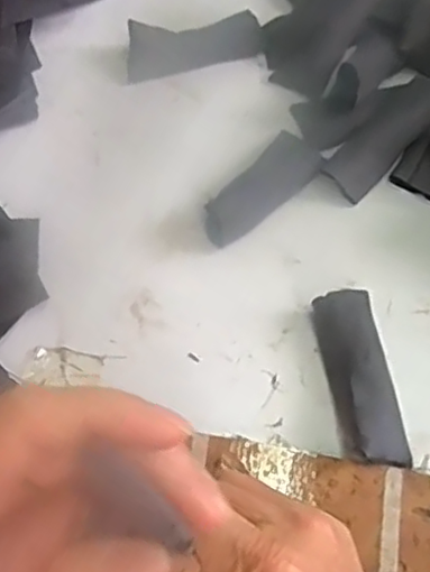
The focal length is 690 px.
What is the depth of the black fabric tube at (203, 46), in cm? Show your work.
Edge pixels: (129, 51), (263, 41)
Physical size ≈ 10.4 cm
Size in pixels = √((263 - 129)² + (51 - 41)²) = 134 px
Depth = focal length × physical size / size in pixels = 690 × 10.4 / 134 = 53.6 cm
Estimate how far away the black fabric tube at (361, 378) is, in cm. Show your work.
Edge pixels: (337, 290), (379, 464)
Physical size ≈ 10.4 cm
Size in pixels = √((379 - 337)² + (464 - 290)²) = 179 px
Depth = focal length × physical size / size in pixels = 690 × 10.4 / 179 = 40.1 cm
